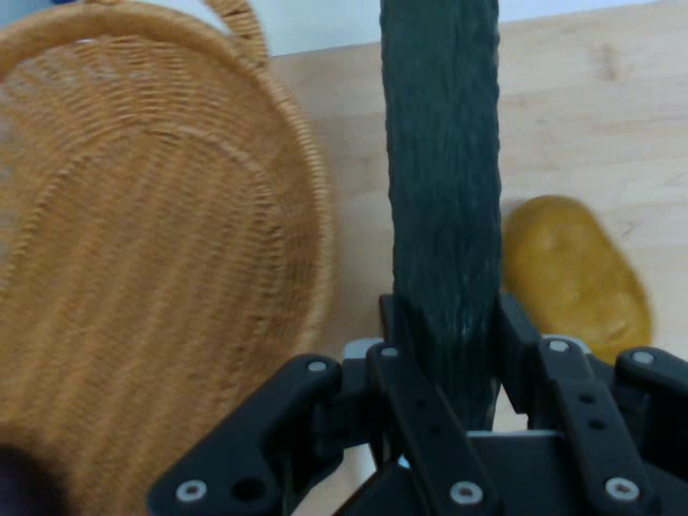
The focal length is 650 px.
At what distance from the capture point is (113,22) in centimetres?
36.6

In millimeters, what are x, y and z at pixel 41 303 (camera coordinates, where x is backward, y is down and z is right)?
(-400, 28, -185)

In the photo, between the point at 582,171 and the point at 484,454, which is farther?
the point at 582,171

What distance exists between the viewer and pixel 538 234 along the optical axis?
315 mm

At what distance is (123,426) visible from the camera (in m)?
0.379

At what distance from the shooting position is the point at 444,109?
174 millimetres

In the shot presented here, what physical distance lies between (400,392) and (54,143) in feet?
1.143

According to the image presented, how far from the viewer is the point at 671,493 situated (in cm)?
10.1

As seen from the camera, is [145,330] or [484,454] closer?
[484,454]

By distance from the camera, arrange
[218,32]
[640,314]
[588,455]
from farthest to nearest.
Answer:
[218,32] > [640,314] > [588,455]

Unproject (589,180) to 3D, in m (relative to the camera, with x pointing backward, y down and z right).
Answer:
(-0.359, -0.042, 0.134)

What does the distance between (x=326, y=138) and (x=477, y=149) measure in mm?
227

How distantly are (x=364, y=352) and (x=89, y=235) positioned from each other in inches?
11.42

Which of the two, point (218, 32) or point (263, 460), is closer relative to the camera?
point (263, 460)

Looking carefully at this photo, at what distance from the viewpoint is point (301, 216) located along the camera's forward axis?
35.8 centimetres

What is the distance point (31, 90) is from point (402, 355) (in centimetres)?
33.9

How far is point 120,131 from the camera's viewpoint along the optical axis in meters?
0.403

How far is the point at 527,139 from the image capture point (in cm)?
36.9

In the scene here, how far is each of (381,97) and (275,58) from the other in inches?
2.88

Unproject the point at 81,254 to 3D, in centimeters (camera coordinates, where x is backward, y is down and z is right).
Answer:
(-40.1, -0.2, -16.1)

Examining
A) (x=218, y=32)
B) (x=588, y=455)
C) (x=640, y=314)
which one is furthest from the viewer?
(x=218, y=32)

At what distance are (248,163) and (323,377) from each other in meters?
0.267

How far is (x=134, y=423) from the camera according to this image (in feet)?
1.239
